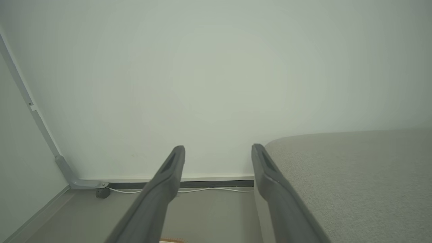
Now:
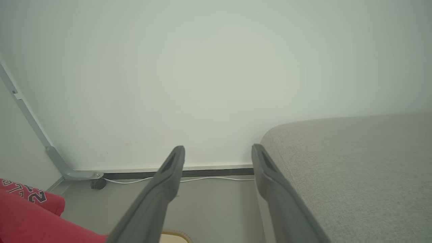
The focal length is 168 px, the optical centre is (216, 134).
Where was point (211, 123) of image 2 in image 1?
[213, 136]
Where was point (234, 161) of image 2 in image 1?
[235, 173]
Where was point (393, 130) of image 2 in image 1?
[381, 145]
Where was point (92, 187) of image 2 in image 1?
[97, 195]
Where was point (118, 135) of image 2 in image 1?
[125, 146]
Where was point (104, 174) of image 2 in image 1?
[109, 183]
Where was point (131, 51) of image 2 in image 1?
[141, 69]
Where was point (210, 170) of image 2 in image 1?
[211, 181]
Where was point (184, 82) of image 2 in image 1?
[189, 98]
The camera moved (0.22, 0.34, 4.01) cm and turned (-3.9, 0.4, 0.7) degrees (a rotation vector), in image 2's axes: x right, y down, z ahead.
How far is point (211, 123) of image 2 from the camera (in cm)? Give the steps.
Same point in image 1: (213, 136)
Lens distortion: small
With the camera's turn undone = (213, 136) rotated by (3.9, -0.4, -0.7) degrees = (212, 125)
Disparity in y = 125 - 123 = 2 px, too small to triangulate
Depth by eye ≈ 70.2 cm
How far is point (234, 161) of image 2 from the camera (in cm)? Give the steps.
Same point in image 1: (235, 173)
Lens distortion: small
With the camera's turn undone = (235, 173) rotated by (3.9, -0.4, -0.7) degrees = (234, 161)
Disparity in x = 234 - 234 = 0 px, too small to triangulate
Depth by eye ≈ 80.2 cm
